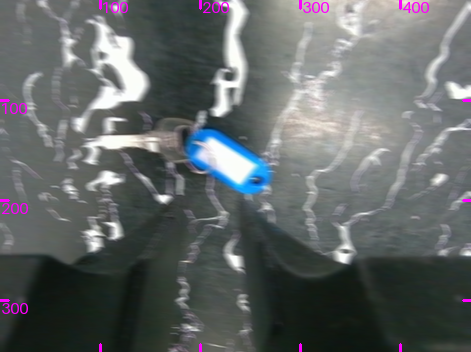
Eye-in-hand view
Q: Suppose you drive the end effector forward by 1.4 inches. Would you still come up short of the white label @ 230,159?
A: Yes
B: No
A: B
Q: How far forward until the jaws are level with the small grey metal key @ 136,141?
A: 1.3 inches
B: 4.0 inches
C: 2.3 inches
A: A
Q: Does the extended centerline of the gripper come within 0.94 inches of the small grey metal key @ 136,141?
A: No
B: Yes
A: A
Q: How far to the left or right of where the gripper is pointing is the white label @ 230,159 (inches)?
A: 0.4 inches right.
